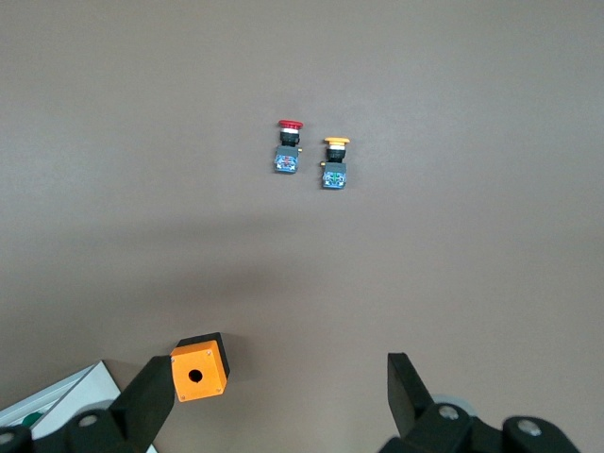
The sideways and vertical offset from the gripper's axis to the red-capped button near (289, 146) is 0.8cm left and 13.7cm up.
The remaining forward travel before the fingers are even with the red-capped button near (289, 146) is 41.1cm.
